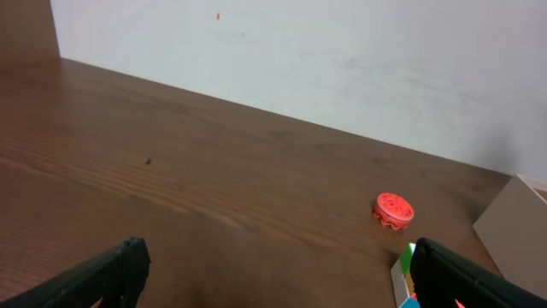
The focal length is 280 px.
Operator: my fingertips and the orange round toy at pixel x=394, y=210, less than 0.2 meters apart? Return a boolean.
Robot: False
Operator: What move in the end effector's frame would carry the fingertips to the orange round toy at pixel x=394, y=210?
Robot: 0.161 meters to the right, 0.161 meters down, 0.233 meters forward
